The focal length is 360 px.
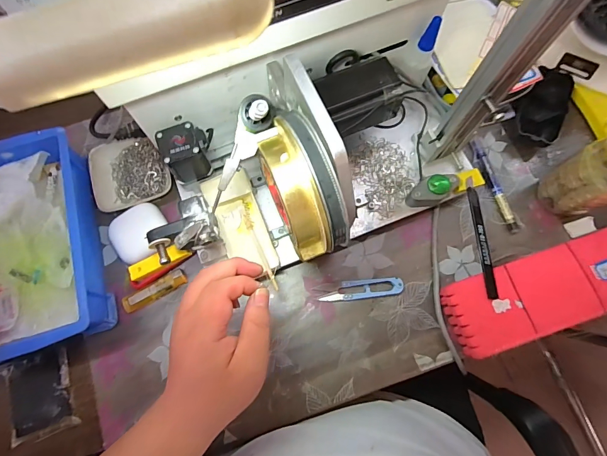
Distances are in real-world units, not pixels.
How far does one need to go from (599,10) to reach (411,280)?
38.0 centimetres

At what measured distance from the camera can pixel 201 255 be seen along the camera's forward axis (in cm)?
41.3

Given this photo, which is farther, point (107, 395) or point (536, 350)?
point (536, 350)

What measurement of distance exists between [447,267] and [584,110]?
288 millimetres

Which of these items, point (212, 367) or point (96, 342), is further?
point (96, 342)

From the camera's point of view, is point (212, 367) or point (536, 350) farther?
point (536, 350)

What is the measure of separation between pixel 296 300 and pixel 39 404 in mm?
310

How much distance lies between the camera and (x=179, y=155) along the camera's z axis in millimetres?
357

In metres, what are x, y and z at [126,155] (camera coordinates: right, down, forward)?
(-0.233, -0.095, 0.456)

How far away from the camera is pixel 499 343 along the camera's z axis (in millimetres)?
397

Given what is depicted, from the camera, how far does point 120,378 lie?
0.414m

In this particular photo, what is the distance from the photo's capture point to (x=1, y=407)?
0.390 m

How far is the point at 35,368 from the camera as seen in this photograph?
0.401 meters

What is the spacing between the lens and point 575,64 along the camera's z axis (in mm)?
486

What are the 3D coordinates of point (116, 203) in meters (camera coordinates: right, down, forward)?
(-0.243, -0.032, 0.451)

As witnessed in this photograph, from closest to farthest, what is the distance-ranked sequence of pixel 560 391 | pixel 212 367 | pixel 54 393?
pixel 212 367, pixel 54 393, pixel 560 391

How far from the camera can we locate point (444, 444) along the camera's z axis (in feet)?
1.322

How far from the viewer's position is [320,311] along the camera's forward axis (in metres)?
0.428

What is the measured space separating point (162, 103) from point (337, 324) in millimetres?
308

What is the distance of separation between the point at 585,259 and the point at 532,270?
0.199 feet

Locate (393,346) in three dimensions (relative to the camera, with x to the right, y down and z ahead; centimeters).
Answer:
(10.0, 13.2, 41.7)

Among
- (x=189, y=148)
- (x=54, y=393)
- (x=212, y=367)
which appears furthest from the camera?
(x=54, y=393)

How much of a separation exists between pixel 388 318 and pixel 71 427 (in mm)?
375
